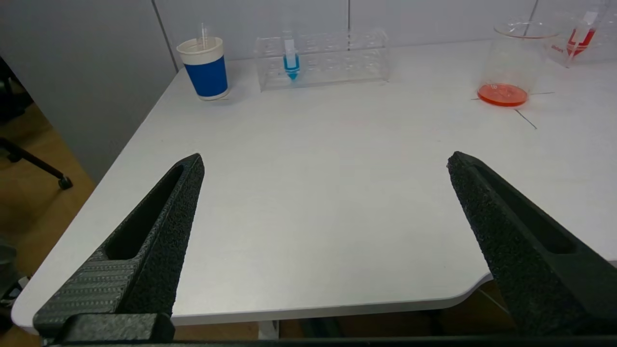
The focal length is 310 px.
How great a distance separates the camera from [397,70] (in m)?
0.605

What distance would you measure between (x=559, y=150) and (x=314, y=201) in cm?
31.2

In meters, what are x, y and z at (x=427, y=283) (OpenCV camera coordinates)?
(0.105, 0.096, 0.266)

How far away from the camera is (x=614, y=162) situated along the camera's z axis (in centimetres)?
35.6

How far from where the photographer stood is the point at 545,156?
374mm

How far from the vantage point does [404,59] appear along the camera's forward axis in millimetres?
646

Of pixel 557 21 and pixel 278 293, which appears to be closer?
pixel 278 293

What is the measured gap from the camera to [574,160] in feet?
1.192

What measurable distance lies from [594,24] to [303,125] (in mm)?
531

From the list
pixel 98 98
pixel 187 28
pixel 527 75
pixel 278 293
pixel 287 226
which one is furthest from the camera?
pixel 98 98

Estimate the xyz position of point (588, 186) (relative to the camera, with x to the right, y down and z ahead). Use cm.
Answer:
(30.4, 1.7, 33.0)

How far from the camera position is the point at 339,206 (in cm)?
34.4

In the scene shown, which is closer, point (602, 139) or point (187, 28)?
point (602, 139)

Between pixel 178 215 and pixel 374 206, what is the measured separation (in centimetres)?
26.9

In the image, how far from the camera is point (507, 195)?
0.093m

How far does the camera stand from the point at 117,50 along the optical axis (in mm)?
759

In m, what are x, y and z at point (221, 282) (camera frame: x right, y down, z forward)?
(-0.077, 0.102, 0.285)

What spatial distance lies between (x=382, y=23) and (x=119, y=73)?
0.667 m

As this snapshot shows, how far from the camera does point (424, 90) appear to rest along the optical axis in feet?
1.743

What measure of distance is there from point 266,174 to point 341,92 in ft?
0.779

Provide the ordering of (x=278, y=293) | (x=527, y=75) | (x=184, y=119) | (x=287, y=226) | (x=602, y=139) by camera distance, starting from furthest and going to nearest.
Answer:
(x=184, y=119)
(x=527, y=75)
(x=602, y=139)
(x=287, y=226)
(x=278, y=293)

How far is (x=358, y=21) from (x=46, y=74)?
81.2 cm

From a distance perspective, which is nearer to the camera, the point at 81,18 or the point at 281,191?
the point at 281,191
